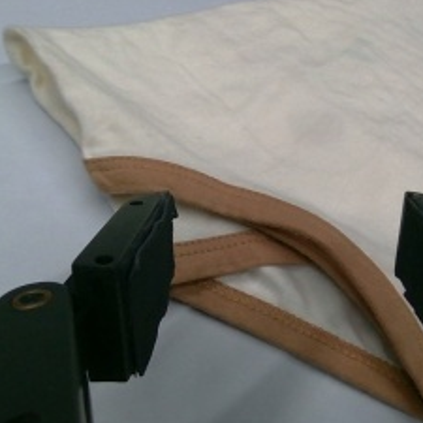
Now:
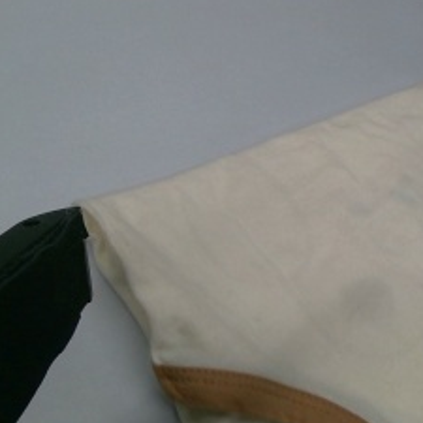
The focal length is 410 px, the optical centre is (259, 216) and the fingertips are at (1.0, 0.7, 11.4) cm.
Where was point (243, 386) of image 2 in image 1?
[176, 174]
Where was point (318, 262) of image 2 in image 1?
[265, 96]
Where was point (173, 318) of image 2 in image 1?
[104, 117]
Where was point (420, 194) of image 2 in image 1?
[376, 53]
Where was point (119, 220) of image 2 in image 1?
[53, 44]
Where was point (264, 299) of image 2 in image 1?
[206, 124]
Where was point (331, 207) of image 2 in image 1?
[281, 57]
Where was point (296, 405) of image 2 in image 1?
[234, 197]
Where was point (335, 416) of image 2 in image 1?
[276, 206]
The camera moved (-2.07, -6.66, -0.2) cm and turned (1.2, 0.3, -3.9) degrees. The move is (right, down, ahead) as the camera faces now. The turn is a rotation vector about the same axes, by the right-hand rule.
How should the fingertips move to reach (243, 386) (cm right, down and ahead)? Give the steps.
Match in image 1: (176, 174)
Lens distortion: small
Corrected for the turn = (176, 174) rotated by (-1.2, -0.3, 3.9) degrees = (177, 177)
Parallax in y = 177 - 386 = -209 px
Pixels from centre = 177 - 216 = -39 px
Depth = (focal length · move down - pixels from centre · move ahead) / parallax = (410 · (-6.66) - (-39) · (-0.2)) / (-209) = (-2730.6 - 7.8) / (-209) = -2738.4 / (-209) = 13.1 cm
Right of the camera = (x - centre x) · depth / focal length = (243 - 259) · 13.1 / 410 = -0.5 cm
Down from the camera = (y - centre y) · depth / focal length = (386 - 216) · 13.1 / 410 = 5.4 cm
Offset = (right, down, depth) - fingertips = (-0.5, 5.4, 13.1) - (1.0, 0.7, 11.4) = (-1.5, 4.7, 1.7) cm
Between the fingers? no
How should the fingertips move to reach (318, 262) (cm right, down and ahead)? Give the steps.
Match in image 1: (265, 96)
Lens distortion: small
Corrected for the turn = (265, 96) rotated by (-1.2, -0.3, 3.9) degrees = (271, 106)
Parallax in y = 106 - 262 = -156 px
Pixels from centre = 106 - 216 = -110 px
Depth = (focal length · move down - pixels from centre · move ahead) / parallax = (410 · (-6.66) - (-110) · (-0.2)) / (-156) = (-2730.6 - 22) / (-156) = -2752.6 / (-156) = 17.6 cm
Right of the camera = (x - centre x) · depth / focal length = (318 - 259) · 17.6 / 410 = 2.5 cm
Down from the camera = (y - centre y) · depth / focal length = (262 - 216) · 17.6 / 410 = 2.0 cm
Offset = (right, down, depth) - fingertips = (2.5, 2.0, 17.6) - (1.0, 0.7, 11.4) = (1.5, 1.3, 6.2) cm
Between the fingers? no
